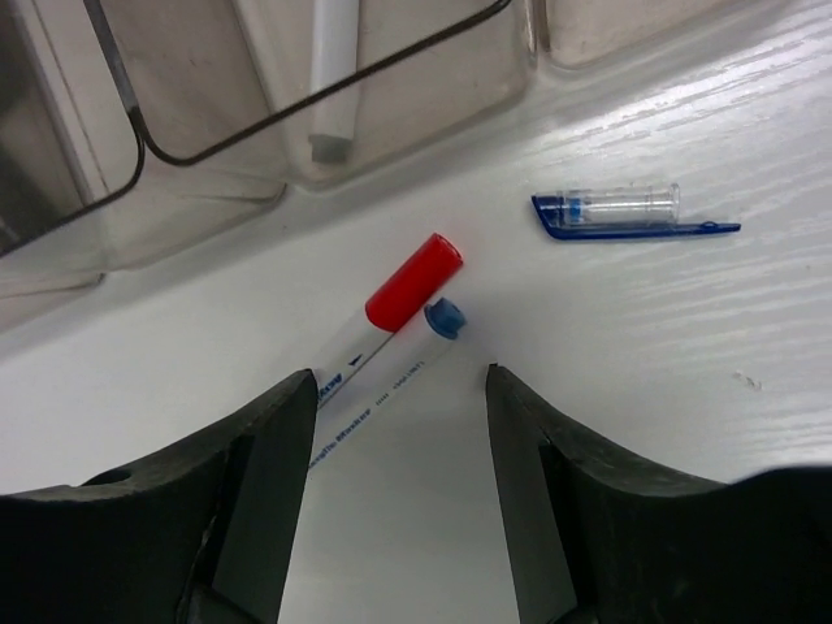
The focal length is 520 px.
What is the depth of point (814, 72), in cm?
12.0
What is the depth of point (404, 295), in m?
0.148
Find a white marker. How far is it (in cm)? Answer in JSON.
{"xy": [325, 35], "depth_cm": 14.7}
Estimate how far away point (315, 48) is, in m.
0.148
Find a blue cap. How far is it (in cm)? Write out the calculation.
Pixel: (443, 315)
Edge pixels: (431, 304), (458, 331)
Size in pixels = sqrt((458 - 431)**2 + (331 - 304)**2) = 38 px
Physical size ~ 1.1 cm
Depth = focal length * physical size / size in pixels = 520 * 1.1 / 38 = 15.1 cm
